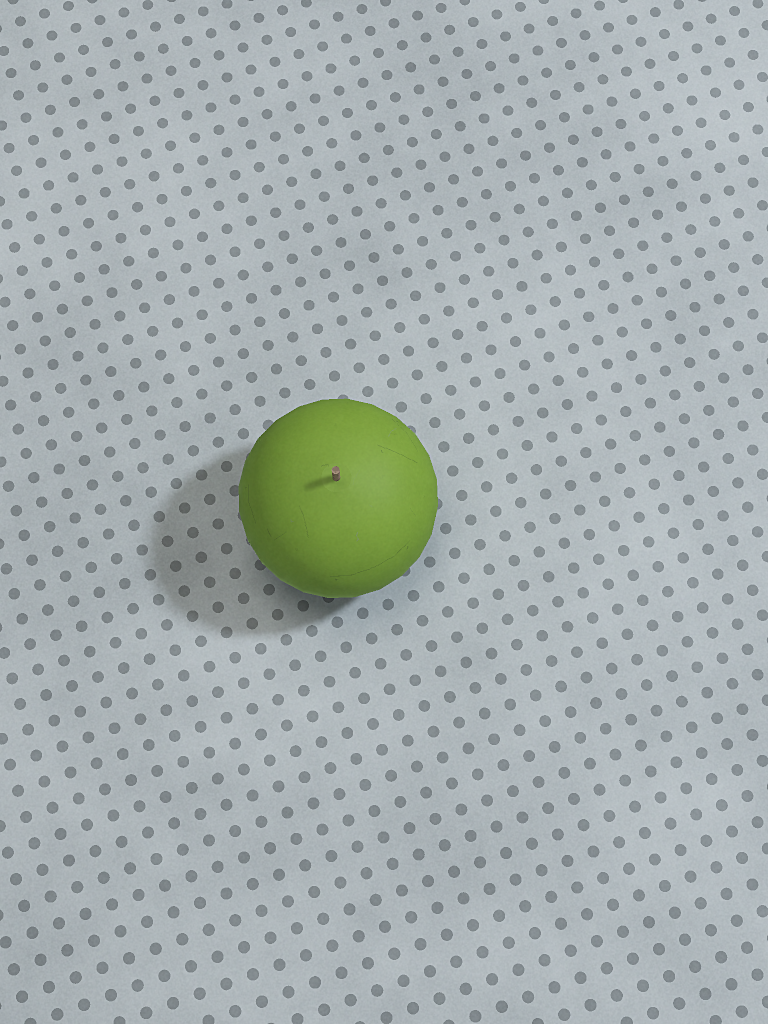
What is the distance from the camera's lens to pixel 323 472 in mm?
588

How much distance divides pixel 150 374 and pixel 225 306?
0.119ft

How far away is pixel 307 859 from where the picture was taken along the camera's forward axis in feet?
2.043

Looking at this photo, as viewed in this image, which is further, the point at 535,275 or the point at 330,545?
the point at 535,275

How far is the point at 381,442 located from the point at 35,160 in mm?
182

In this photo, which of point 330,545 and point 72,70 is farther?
point 72,70

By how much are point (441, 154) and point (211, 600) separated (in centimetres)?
18.2

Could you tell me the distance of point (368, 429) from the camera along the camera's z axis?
596 mm

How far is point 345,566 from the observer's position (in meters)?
0.593

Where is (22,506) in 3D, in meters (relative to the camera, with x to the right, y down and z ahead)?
(-0.126, -0.002, 0.647)

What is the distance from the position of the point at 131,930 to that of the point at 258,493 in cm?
15.3

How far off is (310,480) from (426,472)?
4.0cm

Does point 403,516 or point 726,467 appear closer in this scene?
point 403,516

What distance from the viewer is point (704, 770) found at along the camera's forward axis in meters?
0.629

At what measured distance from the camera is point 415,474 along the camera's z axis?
598 mm

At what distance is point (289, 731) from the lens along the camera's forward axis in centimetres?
63.1

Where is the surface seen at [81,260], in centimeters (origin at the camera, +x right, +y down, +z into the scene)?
(-10.8, -9.0, 66.6)

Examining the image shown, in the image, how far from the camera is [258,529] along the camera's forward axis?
59.9cm

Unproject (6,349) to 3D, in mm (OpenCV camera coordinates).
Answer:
(-134, -58, 659)

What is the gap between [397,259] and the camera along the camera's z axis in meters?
0.666

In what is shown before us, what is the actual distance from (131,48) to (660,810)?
1.094 ft
